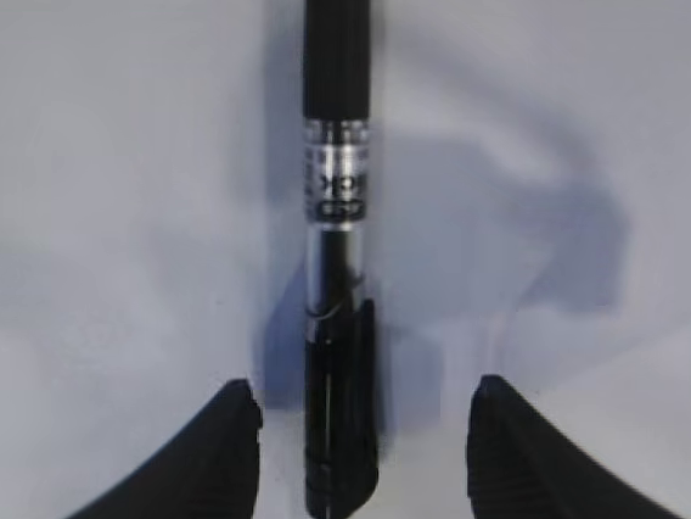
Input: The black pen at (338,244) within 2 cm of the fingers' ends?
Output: no
